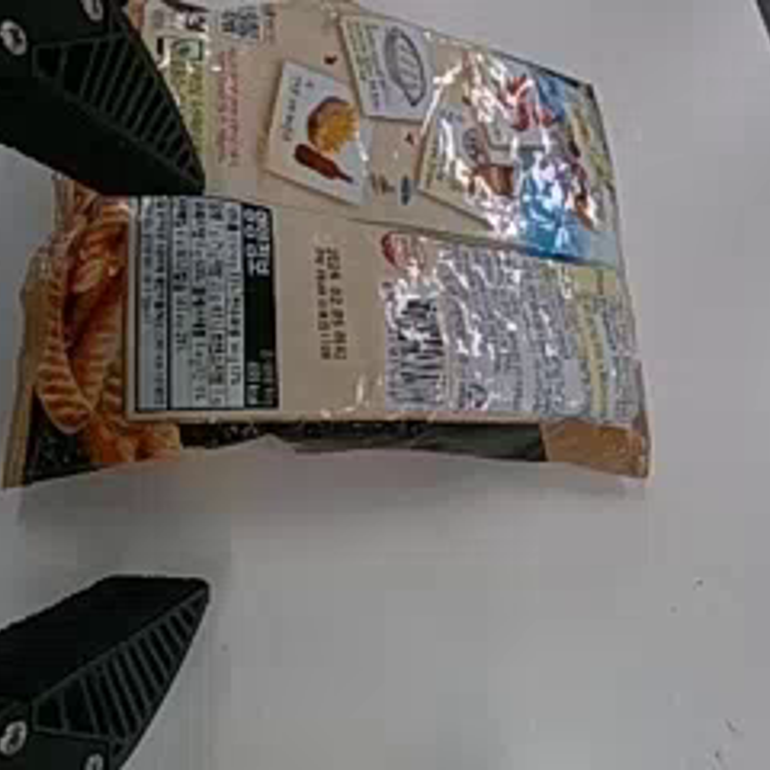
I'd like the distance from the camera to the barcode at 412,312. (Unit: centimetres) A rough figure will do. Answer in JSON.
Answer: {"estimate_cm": 21}
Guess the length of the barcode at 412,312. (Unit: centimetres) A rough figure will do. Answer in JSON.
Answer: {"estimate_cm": 3}
